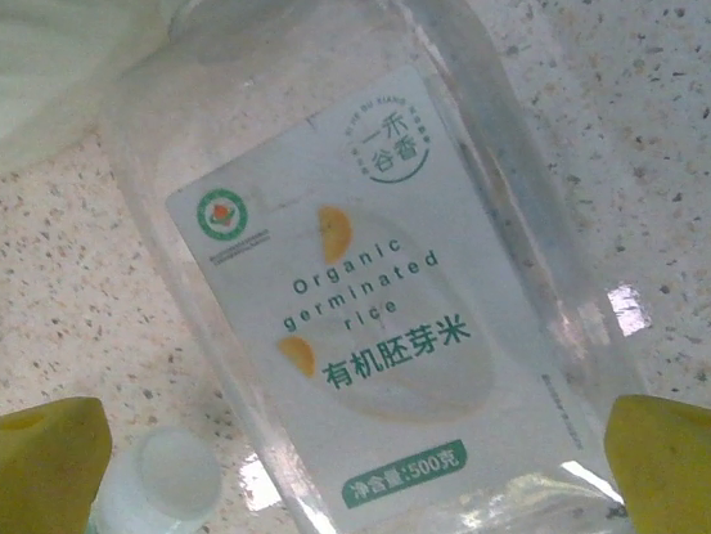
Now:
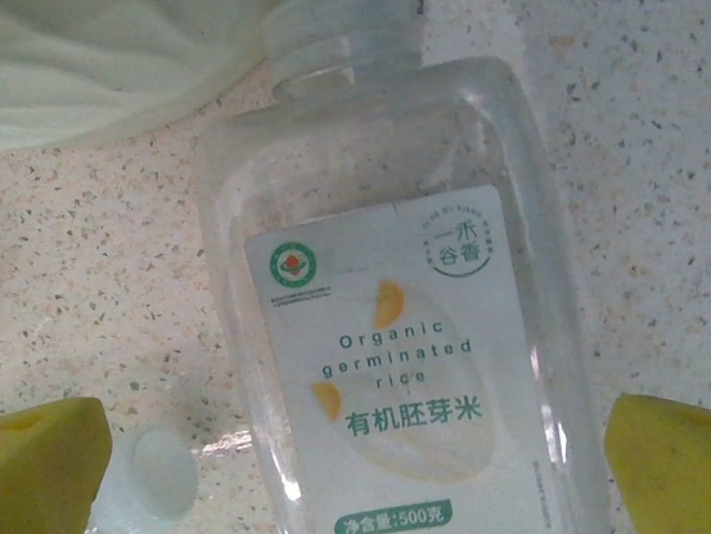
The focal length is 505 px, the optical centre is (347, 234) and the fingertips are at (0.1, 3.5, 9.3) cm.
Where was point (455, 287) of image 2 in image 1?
[401, 194]
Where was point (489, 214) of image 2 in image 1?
[413, 97]
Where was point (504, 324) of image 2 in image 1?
[467, 223]
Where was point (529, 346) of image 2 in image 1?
[502, 241]
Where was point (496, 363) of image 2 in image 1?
[470, 270]
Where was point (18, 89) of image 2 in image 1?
out of view
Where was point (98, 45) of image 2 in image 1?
out of view
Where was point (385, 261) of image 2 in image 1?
[317, 185]
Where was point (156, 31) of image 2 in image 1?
out of view
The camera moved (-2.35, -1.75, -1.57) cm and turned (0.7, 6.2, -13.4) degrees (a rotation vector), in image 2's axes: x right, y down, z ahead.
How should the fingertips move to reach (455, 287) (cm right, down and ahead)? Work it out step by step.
Same point in image 1: (401, 194)
Lens distortion: small
Corrected for the turn = (401, 194) rotated by (-0.7, -6.2, 13.4) degrees = (354, 208)
Shift in x = 354 - 455 = -101 px
Pixels from centre = 354 - 347 = 7 px
Depth = (focal length * move right - pixels from centre * move ahead) / shift = (505 * (-2.35) - 7 * (-1.57)) / (-101) = (-1186.75 - (-10.99)) / (-101) = -1175.76 / (-101) = 11.6 cm
Right of the camera = (x - centre x) * depth / focal length = (455 - 347) * 11.6 / 505 = 2.5 cm
Down from the camera = (y - centre y) * depth / focal length = (287 - 234) * 11.6 / 505 = 1.2 cm
Offset = (right, down, depth) - fingertips = (2.5, 1.2, 11.6) - (0.1, 3.5, 9.3) = (2.4, -2.3, 2.3) cm
Is that point where the fingertips would close? no
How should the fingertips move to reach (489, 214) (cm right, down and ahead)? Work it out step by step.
Same point in image 1: (413, 97)
Lens distortion: small
Corrected for the turn = (413, 97) rotated by (-0.7, -6.2, 13.4) degrees = (387, 117)
Shift in x = 387 - 489 = -102 px
Pixels from centre = 387 - 347 = 40 px
Depth = (focal length * move right - pixels from centre * move ahead) / shift = (505 * (-2.35) - 40 * (-1.57)) / (-102) = (-1186.75 - (-62.8)) / (-102) = -1123.95 / (-102) = 11.0 cm
Right of the camera = (x - centre x) * depth / focal length = (489 - 347) * 11.0 / 505 = 3.1 cm
Down from the camera = (y - centre y) * depth / focal length = (214 - 234) * 11.0 / 505 = -0.4 cm
Offset = (right, down, depth) - fingertips = (3.1, -0.4, 11.0) - (0.1, 3.5, 9.3) = (3.0, -3.9, 1.7) cm
Is that point where the fingertips would close? no
